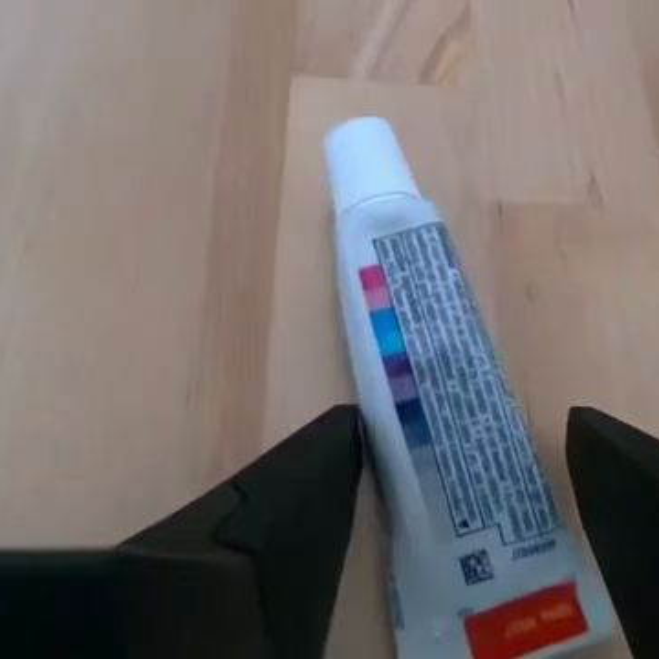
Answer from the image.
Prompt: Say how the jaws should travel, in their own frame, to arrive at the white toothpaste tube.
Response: 0.3 centimetres right; 1.3 centimetres down; 2.5 centimetres back.

